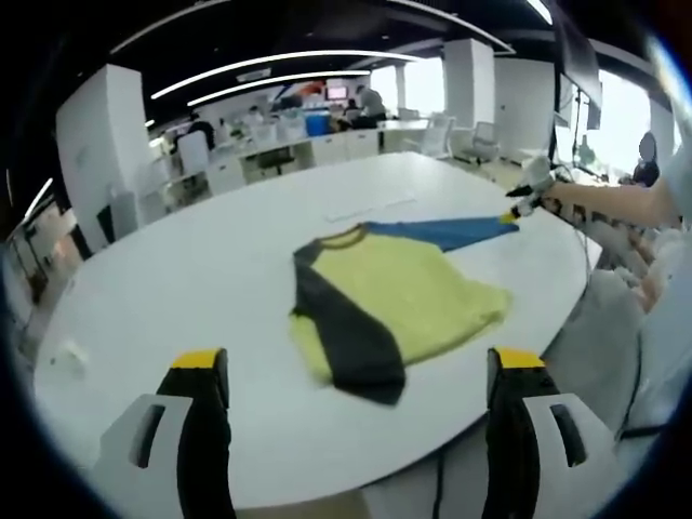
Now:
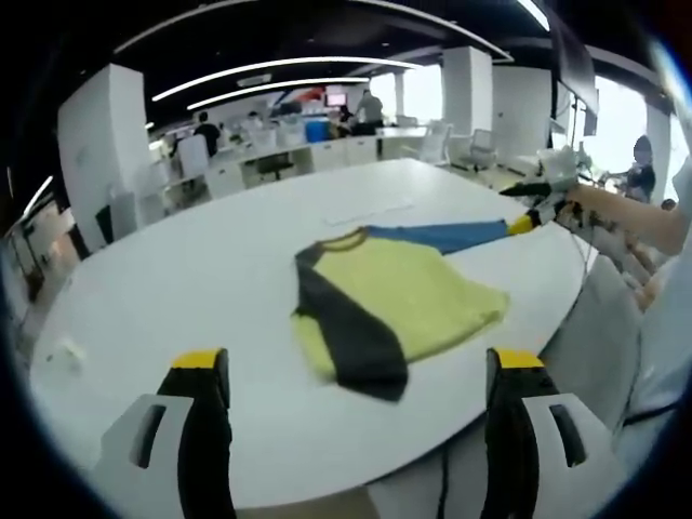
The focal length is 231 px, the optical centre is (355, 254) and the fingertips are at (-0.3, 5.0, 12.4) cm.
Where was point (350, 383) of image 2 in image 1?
[347, 385]
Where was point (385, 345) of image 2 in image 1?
[382, 347]
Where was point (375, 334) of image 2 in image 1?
[373, 335]
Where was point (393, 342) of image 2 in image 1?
[390, 343]
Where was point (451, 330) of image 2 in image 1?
[450, 331]
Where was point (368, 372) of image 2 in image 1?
[364, 375]
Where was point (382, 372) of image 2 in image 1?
[379, 375]
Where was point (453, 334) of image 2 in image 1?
[453, 336]
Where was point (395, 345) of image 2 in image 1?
[392, 347]
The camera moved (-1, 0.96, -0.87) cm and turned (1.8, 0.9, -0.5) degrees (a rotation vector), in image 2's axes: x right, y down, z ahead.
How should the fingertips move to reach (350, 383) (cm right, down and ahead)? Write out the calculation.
Match in image 1: (347, 385)
Lens distortion: too large to triangulate
Depth by eye ≈ 27.7 cm
Right of the camera ≈ -0.7 cm
Down from the camera ≈ 17.4 cm
Offset = (right, down, depth) - fingertips = (-0.7, 17.4, 27.7) - (-0.3, 5.0, 12.4) = (-0.4, 12.4, 15.3) cm
Between the fingers? no
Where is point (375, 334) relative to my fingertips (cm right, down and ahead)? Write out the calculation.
Match in image 1: (373, 335)
Lens distortion: small
Without the rotation = (373, 335) rotated by (-1.8, -0.9, 0.5) degrees = (369, 343)
Shift in y = 343 - 334 = 9 px, too small to triangulate
Depth by eye ≈ 33.2 cm
Right of the camera ≈ 3.0 cm
Down from the camera ≈ 12.1 cm
Offset = (right, down, depth) - fingertips = (3.0, 12.1, 33.2) - (-0.3, 5.0, 12.4) = (3.3, 7.1, 20.8) cm
Between the fingers? no
